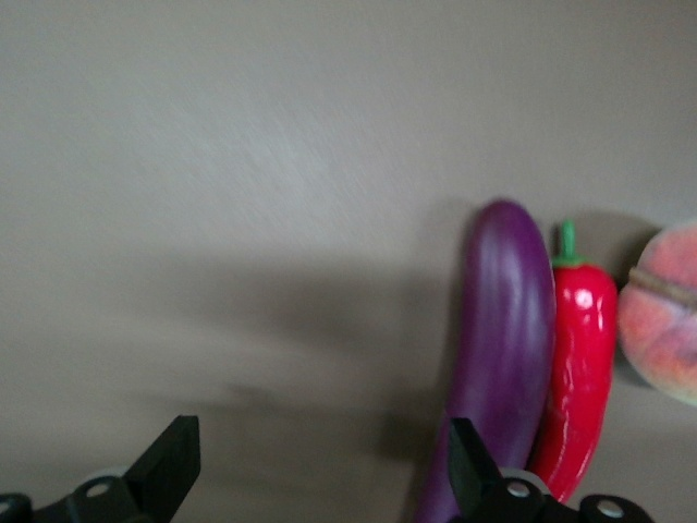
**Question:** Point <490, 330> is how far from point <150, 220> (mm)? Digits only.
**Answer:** 159

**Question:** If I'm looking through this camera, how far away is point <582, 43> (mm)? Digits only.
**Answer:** 199

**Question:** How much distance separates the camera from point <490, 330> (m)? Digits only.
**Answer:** 0.178

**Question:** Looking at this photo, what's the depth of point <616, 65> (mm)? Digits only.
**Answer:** 201

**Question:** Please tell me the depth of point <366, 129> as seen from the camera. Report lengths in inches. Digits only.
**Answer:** 7.7

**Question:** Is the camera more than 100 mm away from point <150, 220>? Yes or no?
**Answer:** Yes

